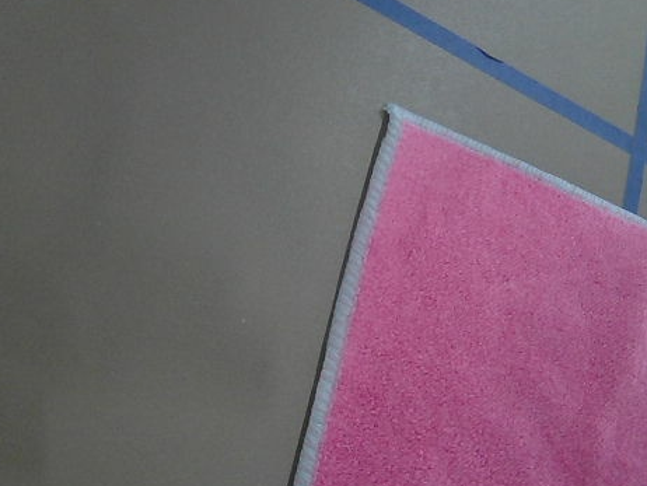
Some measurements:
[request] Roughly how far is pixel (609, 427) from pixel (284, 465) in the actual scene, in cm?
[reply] 15.1cm
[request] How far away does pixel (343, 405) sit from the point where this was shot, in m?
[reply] 0.244m
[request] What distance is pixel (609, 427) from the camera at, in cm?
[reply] 28.5cm
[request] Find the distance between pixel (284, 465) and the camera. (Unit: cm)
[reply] 23.3cm
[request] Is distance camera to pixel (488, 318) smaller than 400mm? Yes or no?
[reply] yes
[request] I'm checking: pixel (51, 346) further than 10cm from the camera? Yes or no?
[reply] yes
